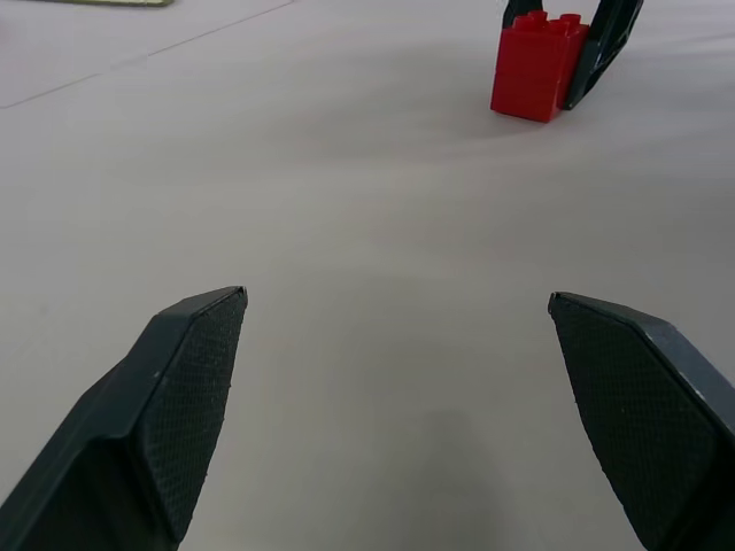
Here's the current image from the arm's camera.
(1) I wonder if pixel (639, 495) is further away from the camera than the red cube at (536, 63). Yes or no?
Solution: No
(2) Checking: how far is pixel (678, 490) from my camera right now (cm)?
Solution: Roughly 6.2 centimeters from the viewpoint.
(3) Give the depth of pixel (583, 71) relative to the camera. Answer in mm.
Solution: Approximately 225 millimeters.
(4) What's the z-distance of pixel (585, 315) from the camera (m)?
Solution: 0.087 meters, roughly.
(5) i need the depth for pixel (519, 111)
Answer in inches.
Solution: Looks like 9.2 inches.
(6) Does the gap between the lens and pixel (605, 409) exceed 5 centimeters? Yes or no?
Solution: Yes
